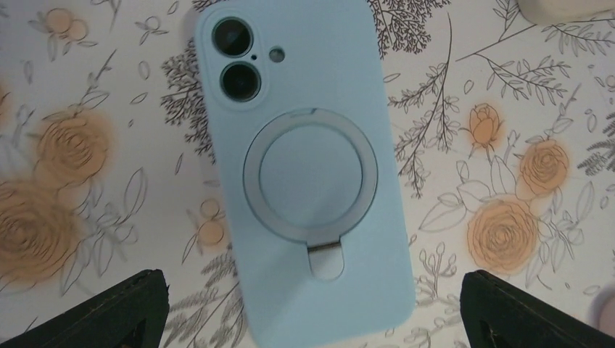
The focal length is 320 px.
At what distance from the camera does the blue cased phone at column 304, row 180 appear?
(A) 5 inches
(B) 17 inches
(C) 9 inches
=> A
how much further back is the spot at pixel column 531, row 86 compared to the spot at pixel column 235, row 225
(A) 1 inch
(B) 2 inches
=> A
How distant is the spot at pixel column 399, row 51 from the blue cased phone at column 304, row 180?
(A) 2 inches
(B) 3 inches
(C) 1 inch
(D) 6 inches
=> B
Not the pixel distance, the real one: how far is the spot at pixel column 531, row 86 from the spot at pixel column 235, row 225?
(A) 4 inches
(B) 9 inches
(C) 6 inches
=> C
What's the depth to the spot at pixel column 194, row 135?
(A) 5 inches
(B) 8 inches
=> A
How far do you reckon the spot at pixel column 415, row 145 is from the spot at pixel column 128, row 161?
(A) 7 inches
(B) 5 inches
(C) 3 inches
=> B
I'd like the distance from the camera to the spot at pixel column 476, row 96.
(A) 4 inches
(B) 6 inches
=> B
